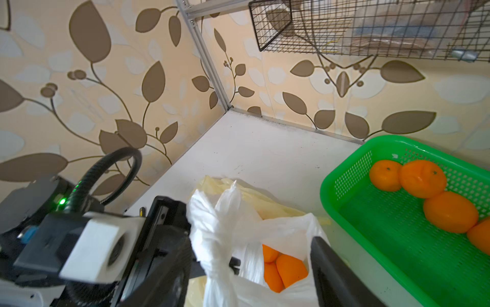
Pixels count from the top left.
Q: how much further forward from fingertips to the green basket at (344, 186)
(Unit: centimeters)
A: 29.5 cm
Q: The green basket at (344, 186) is to the right of the end effector, true?
A: yep
